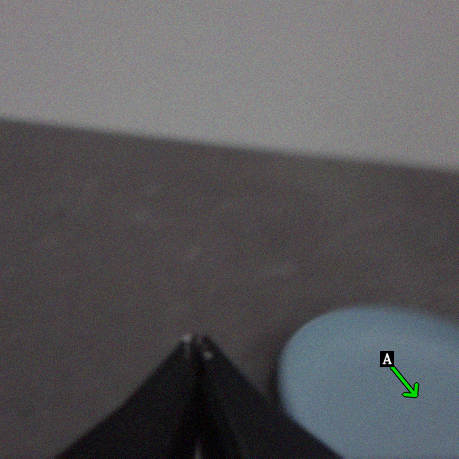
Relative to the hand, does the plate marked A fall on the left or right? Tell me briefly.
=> Right.
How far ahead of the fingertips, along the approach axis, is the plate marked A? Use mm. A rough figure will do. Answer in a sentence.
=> The plate marked A is 187 mm ahead.
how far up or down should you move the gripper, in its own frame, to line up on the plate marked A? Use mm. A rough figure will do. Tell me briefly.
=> Target offset 145 mm down.
